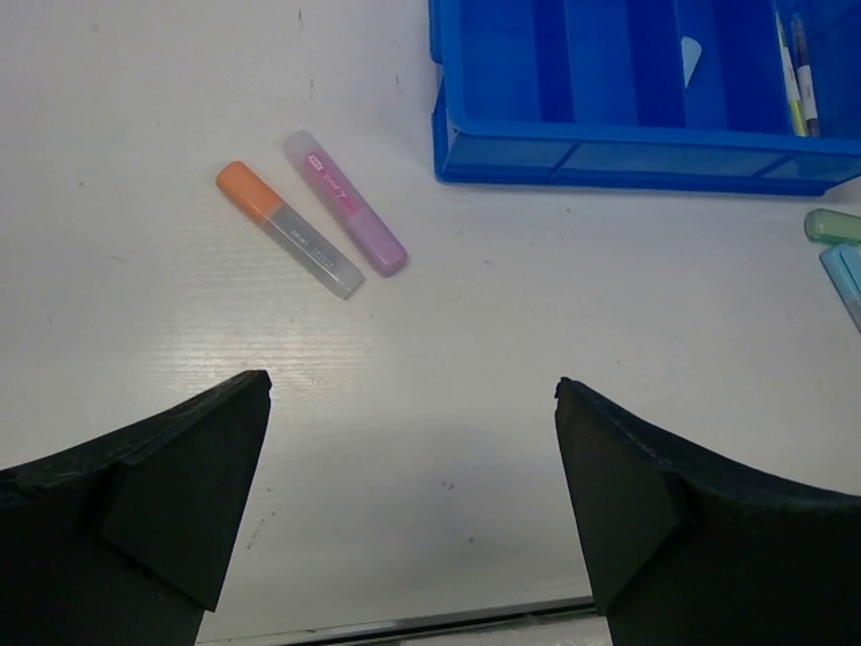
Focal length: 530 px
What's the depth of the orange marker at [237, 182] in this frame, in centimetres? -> Around 34.9 cm.
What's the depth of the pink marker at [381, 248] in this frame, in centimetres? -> Around 36.0 cm.
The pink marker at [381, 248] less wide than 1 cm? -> no
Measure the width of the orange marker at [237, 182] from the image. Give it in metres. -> Around 0.023 m, I'd say.
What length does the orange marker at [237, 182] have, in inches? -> Somewhere around 4.6 in.
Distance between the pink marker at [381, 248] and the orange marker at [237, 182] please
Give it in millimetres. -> approx 104 mm
